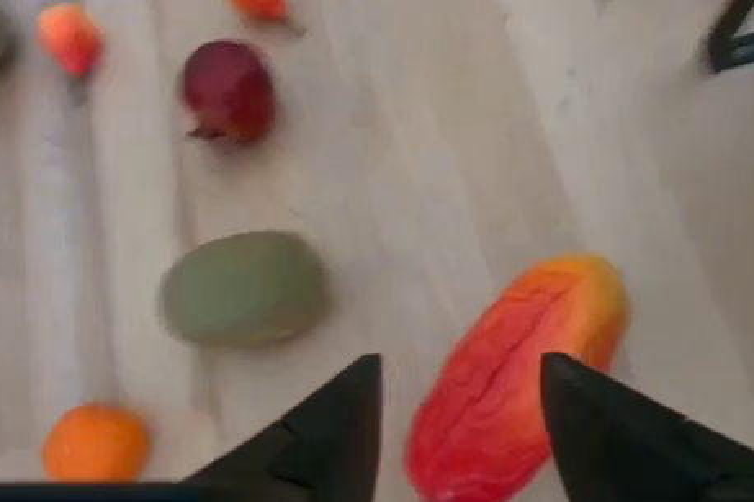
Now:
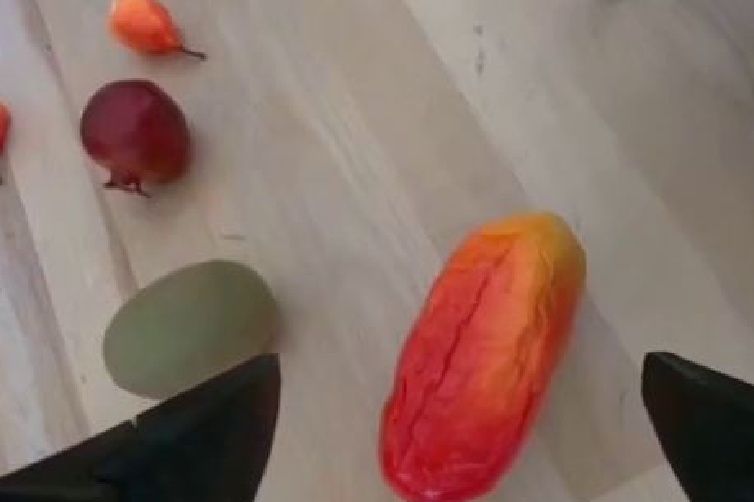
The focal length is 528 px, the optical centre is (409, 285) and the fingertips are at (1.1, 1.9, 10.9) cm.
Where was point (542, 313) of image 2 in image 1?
[588, 353]
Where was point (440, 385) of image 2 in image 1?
[481, 399]
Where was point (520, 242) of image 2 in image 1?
[580, 284]
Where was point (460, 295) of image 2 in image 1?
[515, 321]
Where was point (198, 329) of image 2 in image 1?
[256, 295]
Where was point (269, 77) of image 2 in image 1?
[360, 69]
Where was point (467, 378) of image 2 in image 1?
[507, 399]
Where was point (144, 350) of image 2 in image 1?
[201, 303]
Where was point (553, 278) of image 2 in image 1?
[603, 323]
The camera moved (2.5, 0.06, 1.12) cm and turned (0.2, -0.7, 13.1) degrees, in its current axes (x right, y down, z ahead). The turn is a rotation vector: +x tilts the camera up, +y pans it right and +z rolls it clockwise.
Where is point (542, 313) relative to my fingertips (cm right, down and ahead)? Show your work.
Same point in image 1: (588, 353)
Lens distortion: small
Without the rotation = (588, 353) rotated by (-0.2, 0.7, -13.1) degrees = (606, 312)
Disparity in x = 606 − 542 = 64 px
Pixels from centre = 606 − 409 = 197 px
Depth = (focal length × move right − pixels from centre × move ahead) ÷ disparity = (528 × 2.5 − 197 × 1.12) ÷ 64 = (1320 − 220.64) ÷ 64 = 1099.36 ÷ 64 = 17.2 cm
Right of the camera = (x − centre x) × depth ÷ focal length = (542 − 409) × 17.2 ÷ 528 = 4.3 cm
Down from the camera = (y − centre y) × depth ÷ focal length = (313 − 285) × 17.2 ÷ 528 = 0.9 cm
From the fingertips = (right, down, depth) − fingertips = (4.3, 0.9, 17.2) − (1.1, 1.9, 10.9) = (3.2, -1.0, 6.3) cm
Is that point where the fingertips would close? no
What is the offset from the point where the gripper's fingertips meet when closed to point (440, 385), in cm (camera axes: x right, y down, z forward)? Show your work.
Same point in image 1: (481, 399)
Lens distortion: small
Without the rotation = (481, 399) rotated by (-0.2, 0.7, -13.1) degrees = (512, 381)
Disparity in x = 512 − 440 = 72 px
Pixels from centre = 512 − 409 = 103 px
Depth = (focal length × move right − pixels from centre × move ahead) ÷ disparity = (528 × 2.5 − 103 × 1.12) ÷ 72 = (1320 − 115.36) ÷ 72 = 1204.64 ÷ 72 = 16.7 cm
Right of the camera = (x − centre x) × depth ÷ focal length = (440 − 409) × 16.7 ÷ 528 = 1.0 cm
Down from the camera = (y − centre y) × depth ÷ focal length = (385 − 285) × 16.7 ÷ 528 = 3.2 cm
From the fingertips = (right, down, depth) − fingertips = (1.0, 3.2, 16.7) − (1.1, 1.9, 10.9) = (-0.1, 1.3, 5.8) cm
Is that point where the fingertips would close? no
